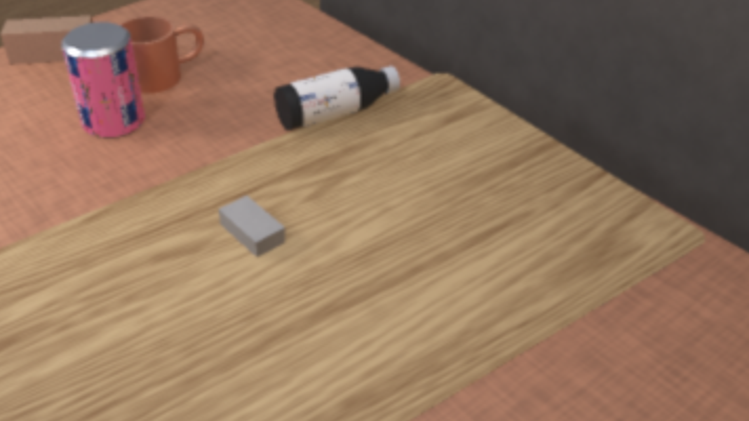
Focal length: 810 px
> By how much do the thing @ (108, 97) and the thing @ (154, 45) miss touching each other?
Approximately 1 inch.
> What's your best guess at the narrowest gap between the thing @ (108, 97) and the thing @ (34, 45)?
Approximately 5 inches.
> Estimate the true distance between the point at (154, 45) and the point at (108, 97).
Approximately 4 inches.
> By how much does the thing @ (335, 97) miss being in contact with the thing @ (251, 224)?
Approximately 5 inches.
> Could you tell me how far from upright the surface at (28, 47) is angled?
Approximately 0 degrees.
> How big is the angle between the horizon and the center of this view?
Approximately 39 degrees.
